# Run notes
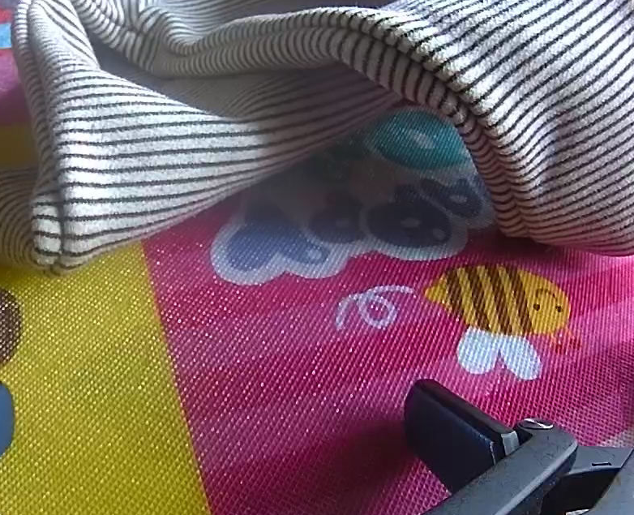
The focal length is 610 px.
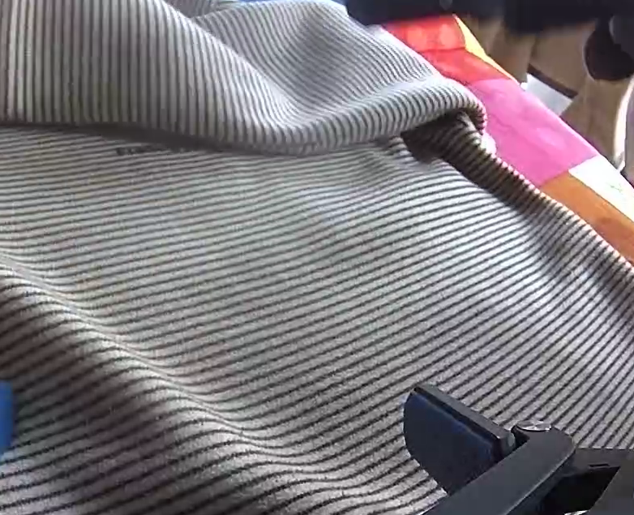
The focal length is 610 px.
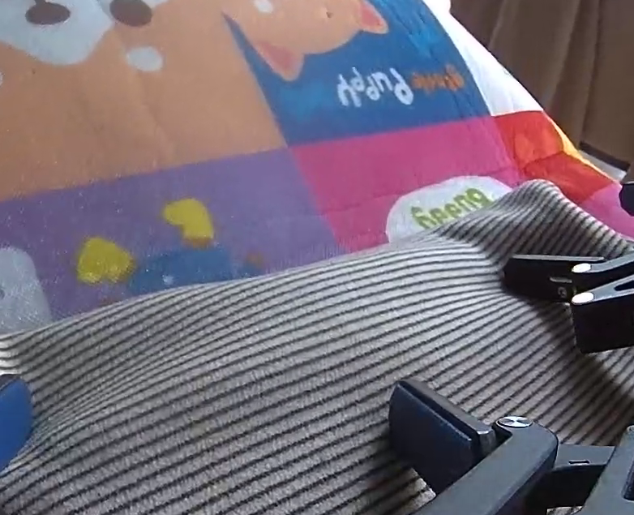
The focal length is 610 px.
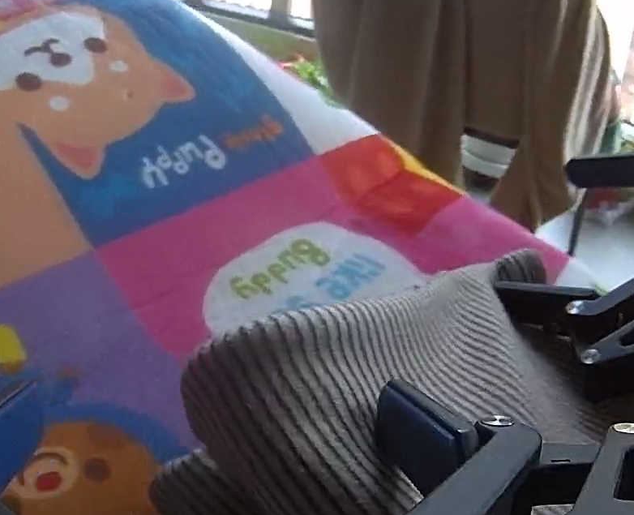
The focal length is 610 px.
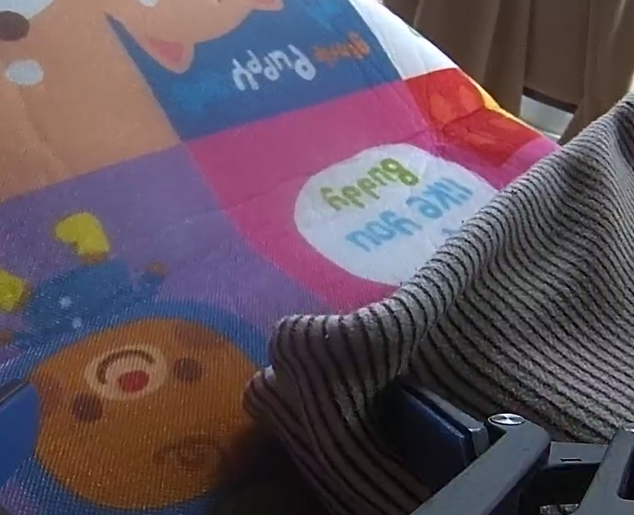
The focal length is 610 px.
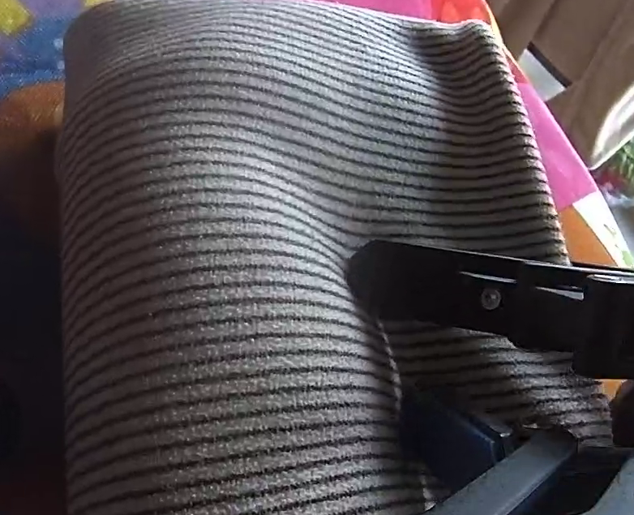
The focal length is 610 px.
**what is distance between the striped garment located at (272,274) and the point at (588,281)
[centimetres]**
6.9

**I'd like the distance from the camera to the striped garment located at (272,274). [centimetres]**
13.5

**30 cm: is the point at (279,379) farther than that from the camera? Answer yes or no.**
no

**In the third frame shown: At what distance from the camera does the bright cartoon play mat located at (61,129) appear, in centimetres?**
23.3

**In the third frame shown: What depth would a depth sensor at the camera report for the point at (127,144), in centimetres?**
24.8

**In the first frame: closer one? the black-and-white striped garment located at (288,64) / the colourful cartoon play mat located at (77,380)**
colourful cartoon play mat

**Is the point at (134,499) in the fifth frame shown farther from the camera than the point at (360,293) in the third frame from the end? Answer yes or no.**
no

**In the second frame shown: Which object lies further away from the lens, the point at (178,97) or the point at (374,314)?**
point at (178,97)

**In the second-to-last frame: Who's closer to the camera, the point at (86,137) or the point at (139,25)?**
point at (86,137)

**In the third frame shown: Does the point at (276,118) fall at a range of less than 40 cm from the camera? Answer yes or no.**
yes

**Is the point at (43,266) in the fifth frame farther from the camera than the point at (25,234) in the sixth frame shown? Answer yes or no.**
yes

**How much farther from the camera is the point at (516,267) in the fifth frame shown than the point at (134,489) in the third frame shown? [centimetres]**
3.4

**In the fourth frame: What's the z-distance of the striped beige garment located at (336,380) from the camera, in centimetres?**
15.2

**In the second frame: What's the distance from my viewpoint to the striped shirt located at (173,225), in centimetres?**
21.1

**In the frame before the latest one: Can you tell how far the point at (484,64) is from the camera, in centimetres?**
100.6

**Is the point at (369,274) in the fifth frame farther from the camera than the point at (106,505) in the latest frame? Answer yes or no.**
yes

